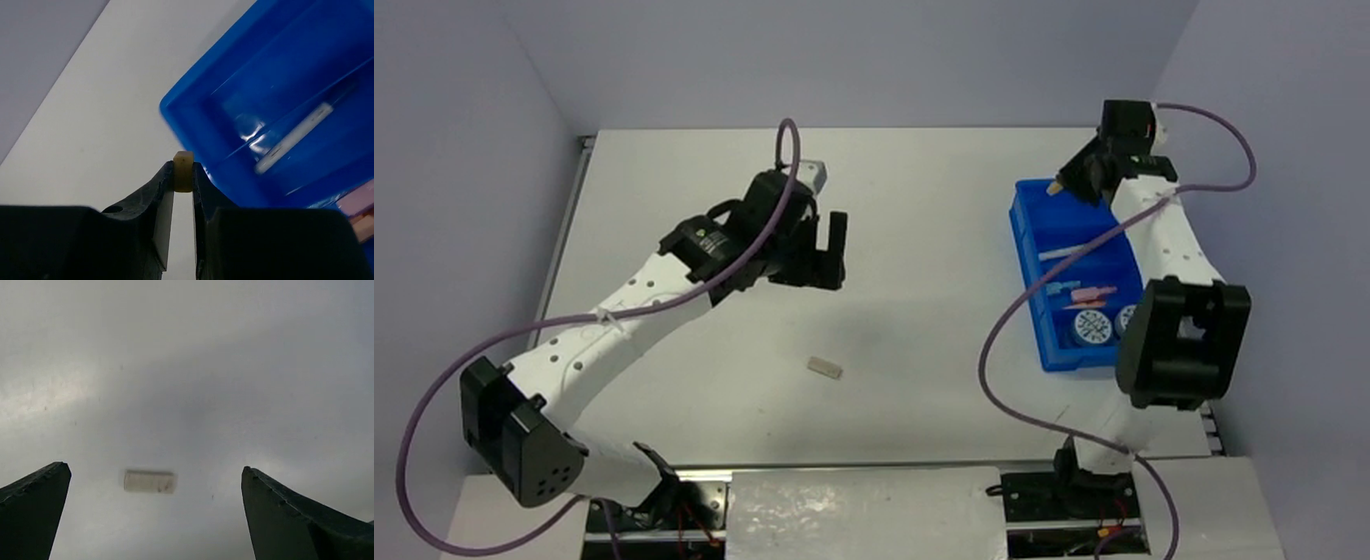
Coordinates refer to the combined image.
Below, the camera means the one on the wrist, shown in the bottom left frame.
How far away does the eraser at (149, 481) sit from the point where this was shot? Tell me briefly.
Somewhere near 34.1 cm.

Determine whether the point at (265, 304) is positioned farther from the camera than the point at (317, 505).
yes

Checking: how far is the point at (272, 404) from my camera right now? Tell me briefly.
Depth: 37.9 cm.

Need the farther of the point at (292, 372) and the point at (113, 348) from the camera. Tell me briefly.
Farther: the point at (292, 372)

